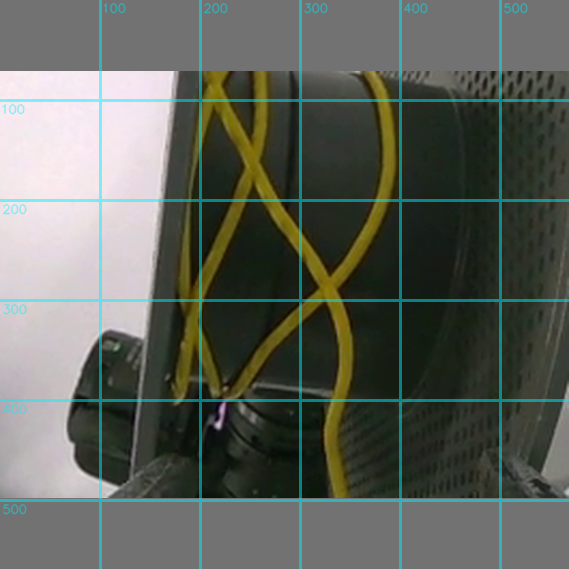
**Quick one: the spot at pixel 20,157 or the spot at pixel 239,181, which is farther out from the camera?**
The spot at pixel 20,157 is the more distant one.

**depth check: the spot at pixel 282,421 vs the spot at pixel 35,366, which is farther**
The spot at pixel 35,366 is the more distant one.

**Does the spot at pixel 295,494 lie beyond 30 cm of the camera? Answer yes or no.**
yes

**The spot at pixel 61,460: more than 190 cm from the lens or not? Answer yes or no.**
no

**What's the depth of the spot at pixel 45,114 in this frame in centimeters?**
Roughly 74.6 cm.

